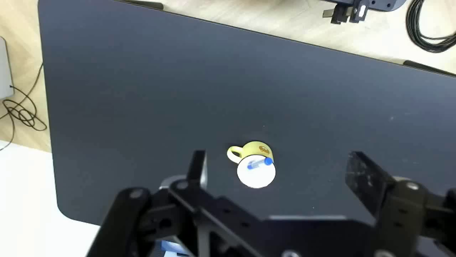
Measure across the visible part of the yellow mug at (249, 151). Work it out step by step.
Actual size: about 11.5 cm
Edges: (227, 153), (271, 150)
Size in pixels = sqrt((271 - 227)^2 + (153 - 150)^2) = 44 px
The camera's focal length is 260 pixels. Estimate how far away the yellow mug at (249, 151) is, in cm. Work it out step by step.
Depth = focal length * actual size / size in pixels = 260 * 11.5 / 44 = 68.0 cm
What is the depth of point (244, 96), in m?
0.65
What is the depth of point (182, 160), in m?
0.74
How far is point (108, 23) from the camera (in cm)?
60.1
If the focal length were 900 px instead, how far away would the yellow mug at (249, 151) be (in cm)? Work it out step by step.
Depth = focal length * actual size / size in pixels = 900 * 11.5 / 44 = 235.2 cm
